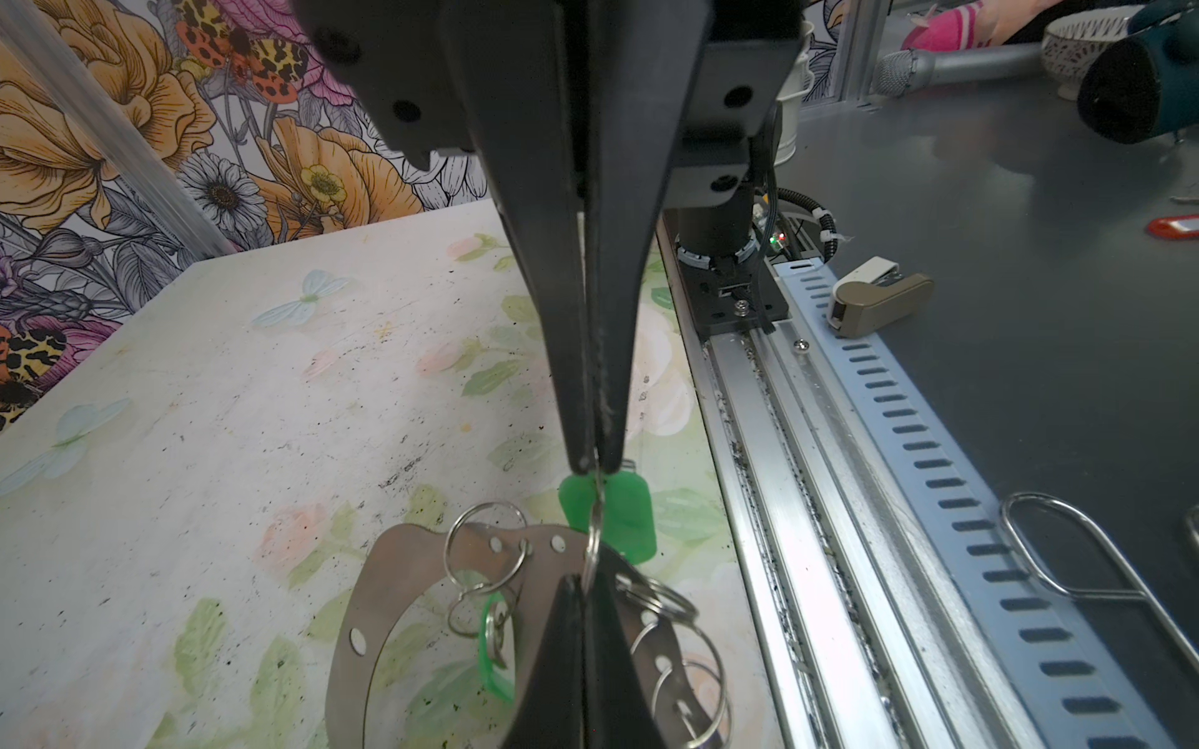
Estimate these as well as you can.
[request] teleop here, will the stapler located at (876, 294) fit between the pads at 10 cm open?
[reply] yep
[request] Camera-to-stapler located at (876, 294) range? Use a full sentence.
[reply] The depth at the stapler located at (876, 294) is 28.8 cm.
